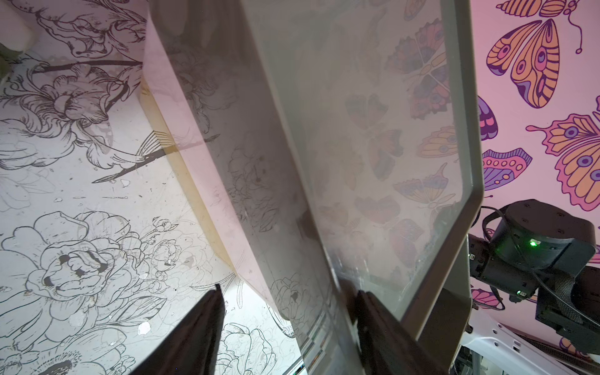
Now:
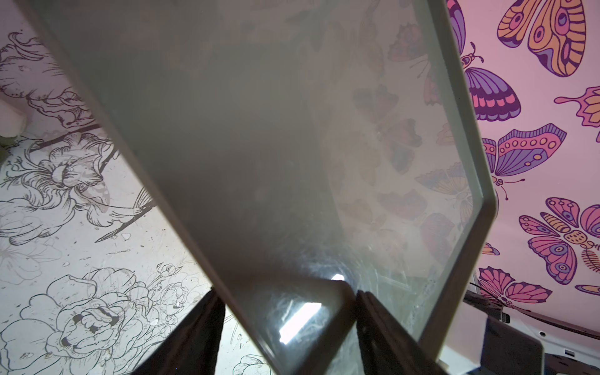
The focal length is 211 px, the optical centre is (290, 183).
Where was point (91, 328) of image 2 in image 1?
[77, 271]
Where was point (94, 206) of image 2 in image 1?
[96, 145]
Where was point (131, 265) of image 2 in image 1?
[127, 214]
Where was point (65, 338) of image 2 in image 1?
[48, 278]
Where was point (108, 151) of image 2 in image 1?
[117, 91]
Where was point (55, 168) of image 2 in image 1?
[58, 96]
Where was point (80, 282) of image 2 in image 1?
[71, 221]
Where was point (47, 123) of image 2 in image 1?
[55, 47]
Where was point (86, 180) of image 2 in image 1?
[90, 116]
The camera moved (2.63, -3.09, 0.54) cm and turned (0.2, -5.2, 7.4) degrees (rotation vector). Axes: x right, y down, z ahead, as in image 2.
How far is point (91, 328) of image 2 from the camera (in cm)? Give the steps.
Match in image 1: (77, 271)
Lens distortion: small, but non-square pixels can throw off triangulation
Depth ≈ 19.9 cm
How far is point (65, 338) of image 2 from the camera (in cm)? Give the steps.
Match in image 1: (48, 278)
Lens distortion: small, but non-square pixels can throw off triangulation
Depth ≈ 18.9 cm
